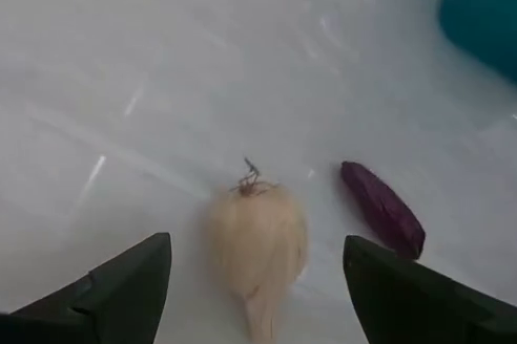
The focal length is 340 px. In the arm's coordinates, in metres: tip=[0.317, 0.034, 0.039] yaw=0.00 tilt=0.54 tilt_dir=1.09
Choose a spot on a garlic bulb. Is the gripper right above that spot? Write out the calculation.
Garlic bulb: at (257, 249)
Going straight down, the gripper lands at: (248, 242)
Offset right in the image ≈ 0.004 m
Offset up in the image ≈ -0.003 m
Image right, in the arm's axes = (cos(yaw), sin(yaw)) = (cos(0.00), sin(0.00)) = (1.000, 0.000)
Image up, in the arm's axes = (-sin(yaw), cos(yaw)) = (0.000, 1.000)
Move = offset right × image right + offset up × image up = 0.004 × (1.000, 0.000) + (-0.003) × (0.000, 1.000) = (0.004, -0.003) m
Target = tip + move = (0.317, 0.034) + (0.004, -0.003) = (0.321, 0.031) m
Length of the move = √(0.004² + (-0.003)²) = 0.005 m
Lined up (within 0.02 m)? 0.005 < 0.02, so yes
